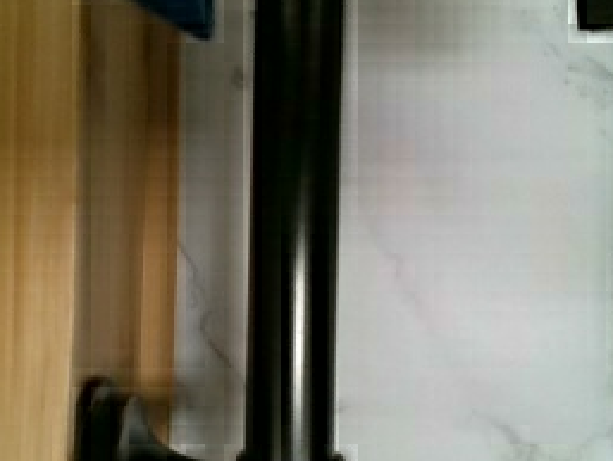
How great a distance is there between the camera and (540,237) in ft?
0.859

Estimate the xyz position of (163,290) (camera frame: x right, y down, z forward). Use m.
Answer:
(-0.049, 0.020, 0.247)

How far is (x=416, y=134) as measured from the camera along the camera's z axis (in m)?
0.262

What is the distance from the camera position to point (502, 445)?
260 mm

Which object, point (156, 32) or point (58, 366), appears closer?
point (58, 366)

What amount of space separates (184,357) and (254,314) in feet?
0.301

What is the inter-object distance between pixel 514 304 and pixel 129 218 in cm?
13.7

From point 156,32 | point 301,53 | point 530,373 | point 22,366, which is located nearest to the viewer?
point 22,366

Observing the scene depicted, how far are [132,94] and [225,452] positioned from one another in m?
0.129

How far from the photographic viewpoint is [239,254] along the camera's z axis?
259 mm

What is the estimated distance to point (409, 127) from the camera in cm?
26.2

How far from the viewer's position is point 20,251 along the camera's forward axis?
5.00 inches

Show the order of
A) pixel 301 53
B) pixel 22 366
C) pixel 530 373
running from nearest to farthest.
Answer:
pixel 22 366 < pixel 301 53 < pixel 530 373

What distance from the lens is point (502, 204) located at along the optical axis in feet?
0.859

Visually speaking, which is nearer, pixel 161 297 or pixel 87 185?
pixel 87 185

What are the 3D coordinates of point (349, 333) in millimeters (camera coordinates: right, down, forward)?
(15, 36, 260)

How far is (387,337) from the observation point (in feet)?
0.853

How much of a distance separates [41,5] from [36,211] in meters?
0.037

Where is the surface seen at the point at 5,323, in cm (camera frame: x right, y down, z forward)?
(-5.3, 1.7, 12.7)

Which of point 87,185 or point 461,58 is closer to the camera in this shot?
point 87,185

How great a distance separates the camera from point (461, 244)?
0.261 meters

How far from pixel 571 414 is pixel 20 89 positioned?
21.2 cm

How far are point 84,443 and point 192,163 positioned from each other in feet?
0.410
